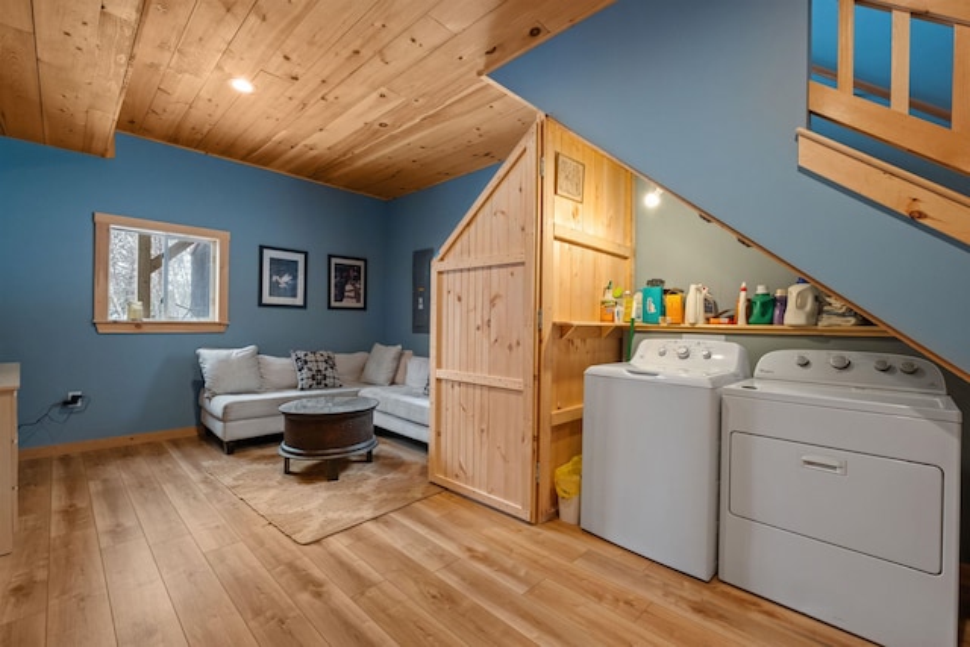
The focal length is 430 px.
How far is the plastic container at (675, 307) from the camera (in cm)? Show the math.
Edges: (674, 289), (674, 324)
Physical span ≈ 22.1 cm
Span in the image = 324 - 289 = 35 px
Depth = focal length × physical span / span in the image = 430 × 22.1 / 35 = 271.5 cm
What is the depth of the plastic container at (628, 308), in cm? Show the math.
Edges: (628, 290), (627, 322)
Physical span ≈ 21.8 cm
Span in the image = √((628 - 627)² + (322 - 290)²) = 32 px
Depth = focal length × physical span / span in the image = 430 × 21.8 / 32 = 292.9 cm
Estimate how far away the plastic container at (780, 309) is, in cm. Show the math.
Edges: (781, 288), (779, 325)
Physical span ≈ 19.8 cm
Span in the image = √((781 - 779)² + (325 - 288)²) = 37 px
Depth = focal length × physical span / span in the image = 430 × 19.8 / 37 = 230.1 cm
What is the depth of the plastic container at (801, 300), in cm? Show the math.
Edges: (801, 279), (801, 326)
Physical span ≈ 24.1 cm
Span in the image = 326 - 279 = 47 px
Depth = focal length × physical span / span in the image = 430 × 24.1 / 47 = 220.5 cm
